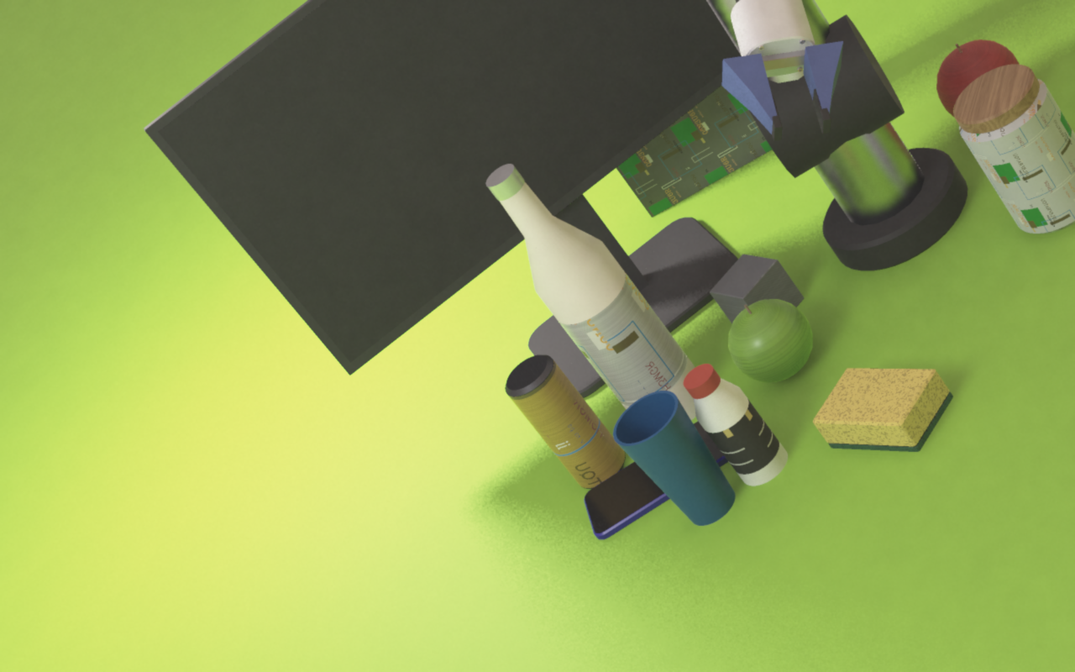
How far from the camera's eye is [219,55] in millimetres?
3801

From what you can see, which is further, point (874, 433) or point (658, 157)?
point (658, 157)

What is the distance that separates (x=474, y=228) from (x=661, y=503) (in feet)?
1.203

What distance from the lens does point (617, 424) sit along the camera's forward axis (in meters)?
2.125

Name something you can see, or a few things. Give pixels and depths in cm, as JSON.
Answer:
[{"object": "monitor", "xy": [416, 137], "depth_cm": 234.9}, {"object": "jar", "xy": [1021, 146], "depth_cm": 211.3}]

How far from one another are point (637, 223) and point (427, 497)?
1.298ft

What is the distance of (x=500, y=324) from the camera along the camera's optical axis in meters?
2.633

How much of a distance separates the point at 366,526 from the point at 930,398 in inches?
26.55

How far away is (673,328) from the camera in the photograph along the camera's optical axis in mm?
2416

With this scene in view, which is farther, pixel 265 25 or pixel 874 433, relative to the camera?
pixel 265 25

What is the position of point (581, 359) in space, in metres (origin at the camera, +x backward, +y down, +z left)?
(-2.459, 0.024, -0.044)

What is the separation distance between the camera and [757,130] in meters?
2.561

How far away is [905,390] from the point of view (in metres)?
2.062

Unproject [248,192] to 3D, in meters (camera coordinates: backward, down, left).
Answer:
(-2.320, -0.136, 0.275)

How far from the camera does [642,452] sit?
2.091 meters

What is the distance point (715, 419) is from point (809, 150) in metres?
0.283

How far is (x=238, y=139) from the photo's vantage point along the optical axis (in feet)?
7.539
